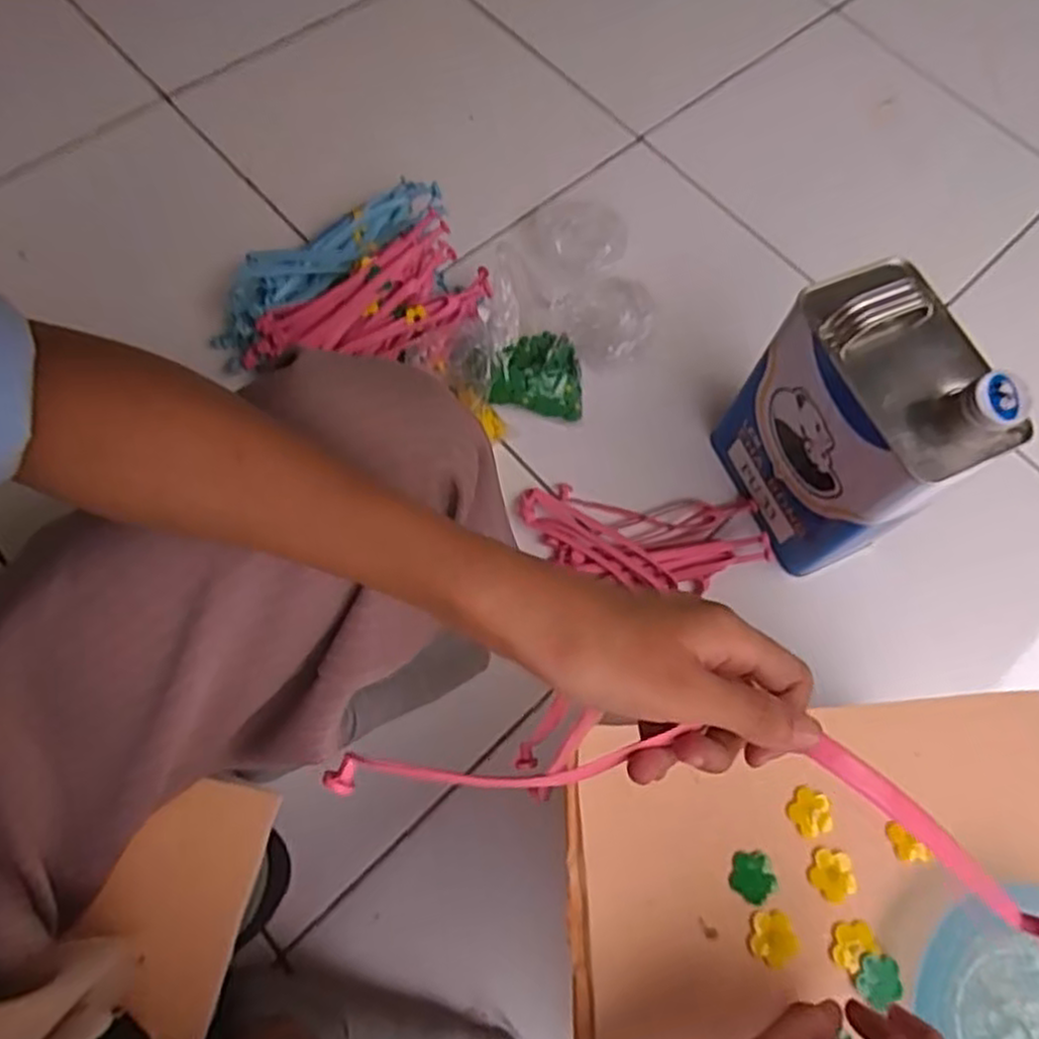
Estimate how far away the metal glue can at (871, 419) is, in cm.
63.3
